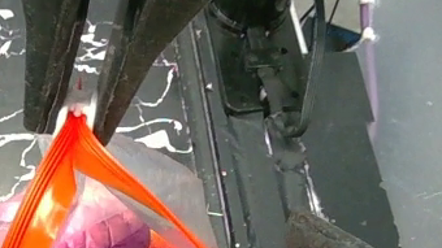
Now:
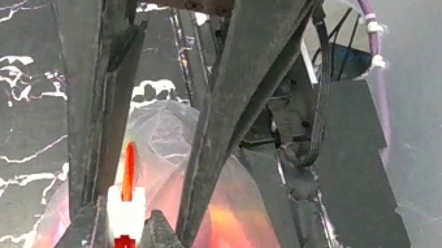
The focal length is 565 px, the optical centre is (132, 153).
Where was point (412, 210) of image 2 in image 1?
[397, 186]
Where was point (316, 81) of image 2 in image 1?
[306, 50]
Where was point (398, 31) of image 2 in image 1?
[389, 4]
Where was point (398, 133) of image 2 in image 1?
[386, 107]
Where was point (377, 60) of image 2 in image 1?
[368, 33]
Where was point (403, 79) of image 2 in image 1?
[393, 53]
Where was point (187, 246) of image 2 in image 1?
moved
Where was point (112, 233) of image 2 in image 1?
moved
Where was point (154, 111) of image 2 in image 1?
hidden
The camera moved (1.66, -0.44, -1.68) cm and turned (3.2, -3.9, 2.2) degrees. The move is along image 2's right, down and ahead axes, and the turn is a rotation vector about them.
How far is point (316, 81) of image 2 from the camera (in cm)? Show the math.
In image 1: (306, 50)
Lens distortion: small
With the camera's turn undone = (306, 50) rotated by (-3.2, 3.9, -2.2) degrees = (344, 73)
Disparity in x = 344 - 316 = 28 px
Pixels from centre = 344 - 132 = 212 px
Depth = (focal length * move right - pixels from centre * move ahead) / disparity = (565 * 1.66 - 212 * (-1.68)) / 28 = (937.9 - (-356.16)) / 28 = 1294.06 / 28 = 46.2 cm
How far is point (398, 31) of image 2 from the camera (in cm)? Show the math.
In image 1: (389, 4)
Lens distortion: small
With the camera's turn undone = (389, 4) rotated by (-3.2, 3.9, -2.2) degrees = (427, 22)
Disparity in x = 427 - 398 = 29 px
Pixels from centre = 427 - 132 = 295 px
Depth = (focal length * move right - pixels from centre * move ahead) / disparity = (565 * 1.66 - 295 * (-1.68)) / 29 = (937.9 - (-495.6)) / 29 = 1433.5 / 29 = 49.4 cm
